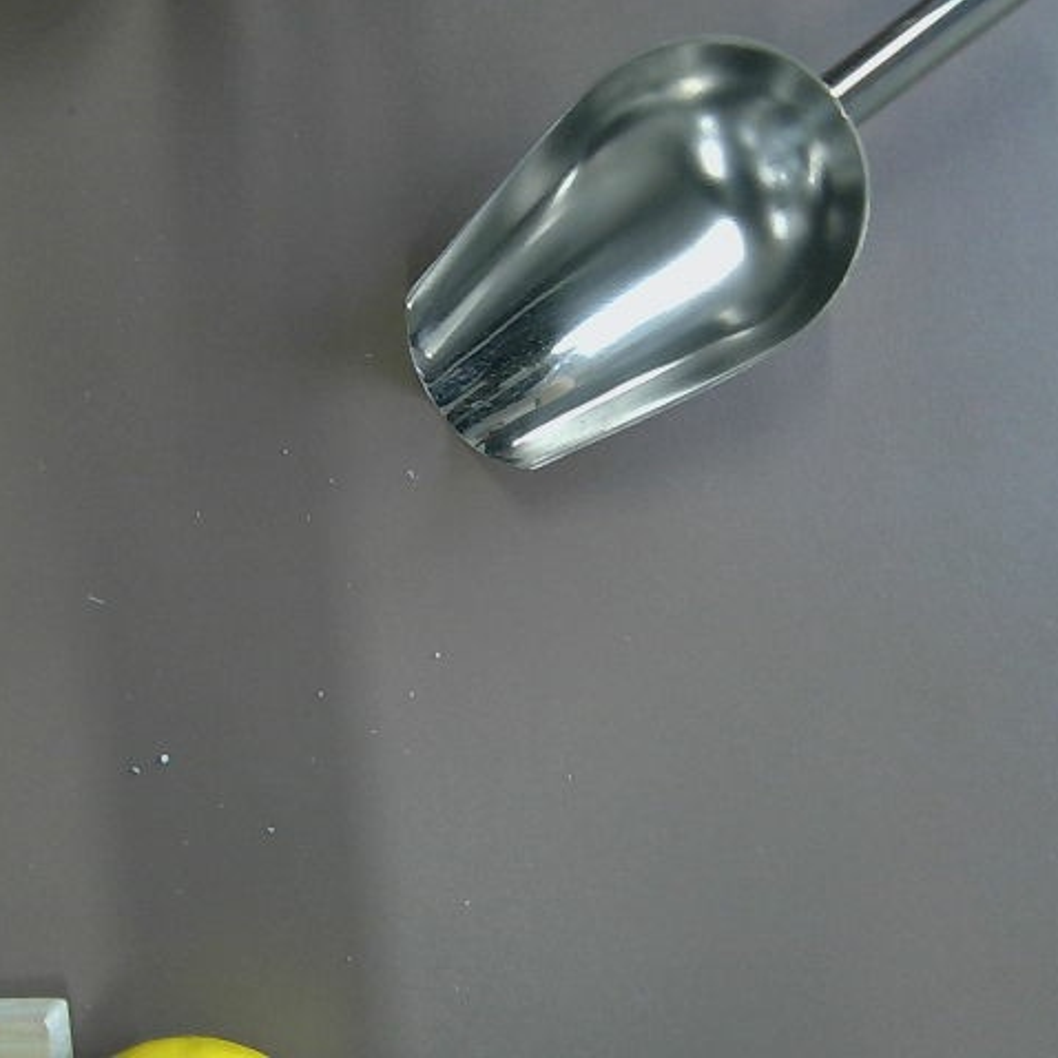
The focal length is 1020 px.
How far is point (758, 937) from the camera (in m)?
0.351
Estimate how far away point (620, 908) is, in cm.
35.3
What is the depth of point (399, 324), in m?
0.348
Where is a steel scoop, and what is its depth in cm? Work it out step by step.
Location: (647, 249)
Edge pixels: (605, 80), (827, 302)
Size in the image = √((827 − 605)² + (302 − 80)²) = 314 px
True size ≈ 9.5 cm
Depth = focal length × true size ÷ size in the image = 1020 × 9.5 ÷ 314 = 30.9 cm
